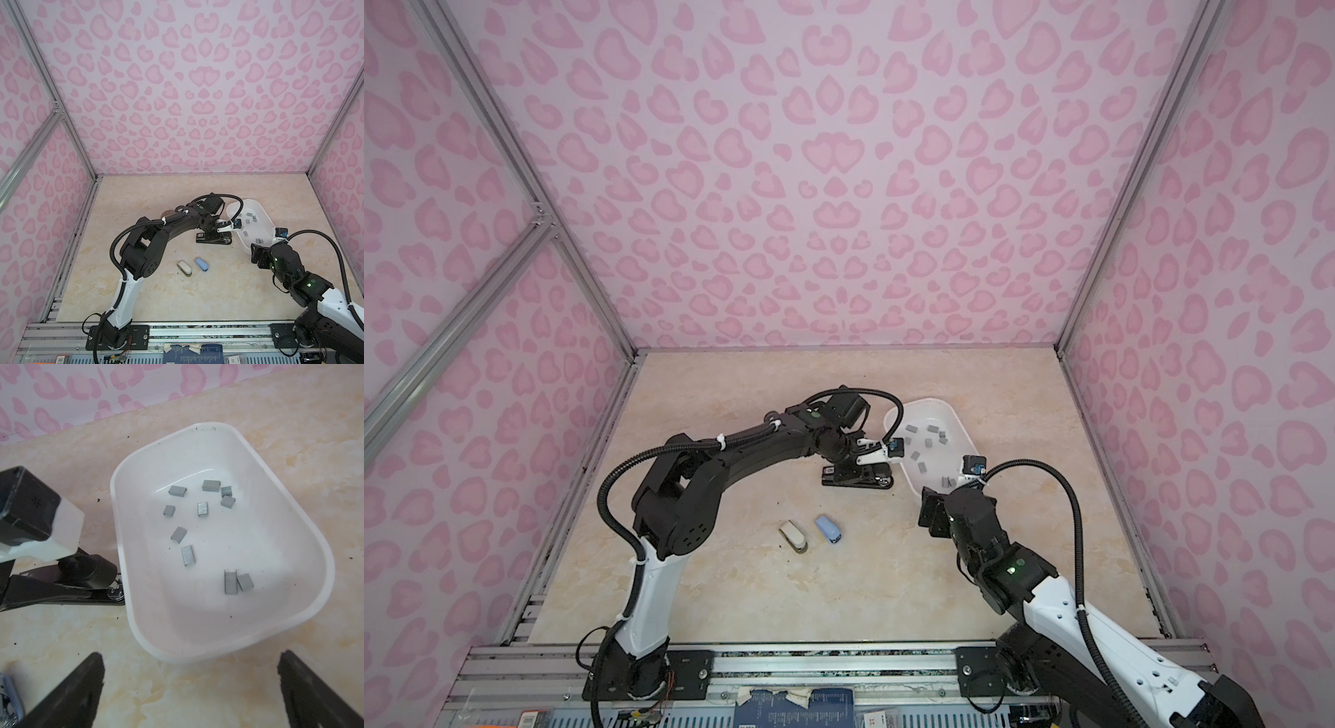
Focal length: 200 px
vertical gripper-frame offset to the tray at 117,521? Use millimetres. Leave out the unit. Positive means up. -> 14
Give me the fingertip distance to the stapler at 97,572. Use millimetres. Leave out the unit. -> 128
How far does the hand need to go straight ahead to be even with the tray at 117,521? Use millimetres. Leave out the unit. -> 138
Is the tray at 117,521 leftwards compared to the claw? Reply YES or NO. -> YES.
